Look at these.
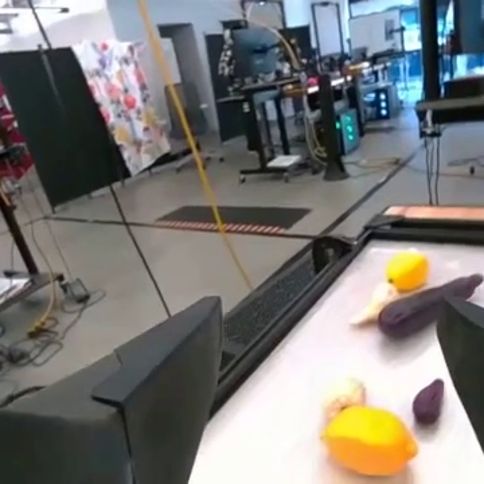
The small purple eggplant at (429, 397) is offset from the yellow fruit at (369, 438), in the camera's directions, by 7 cm right, 1 cm up and 6 cm forward.
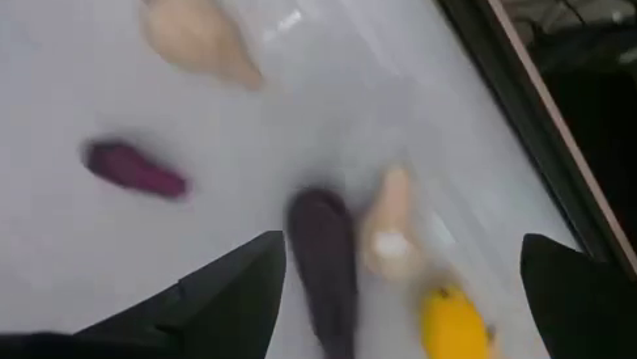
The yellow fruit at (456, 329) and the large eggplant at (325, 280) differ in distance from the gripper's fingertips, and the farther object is the yellow fruit.
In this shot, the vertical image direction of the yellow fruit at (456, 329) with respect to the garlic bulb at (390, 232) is down.
